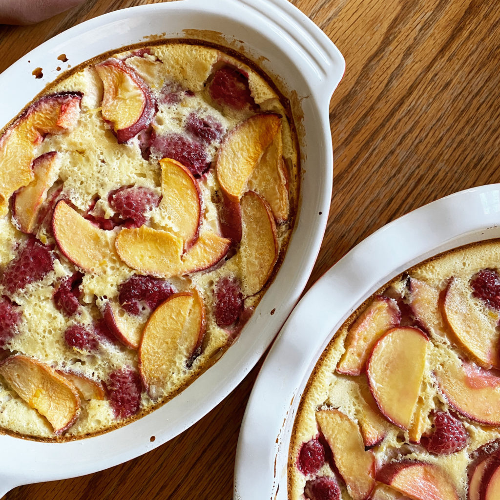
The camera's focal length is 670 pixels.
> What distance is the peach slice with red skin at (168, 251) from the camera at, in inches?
13.4
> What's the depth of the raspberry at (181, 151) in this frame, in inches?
13.6
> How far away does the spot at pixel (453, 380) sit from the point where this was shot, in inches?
13.9
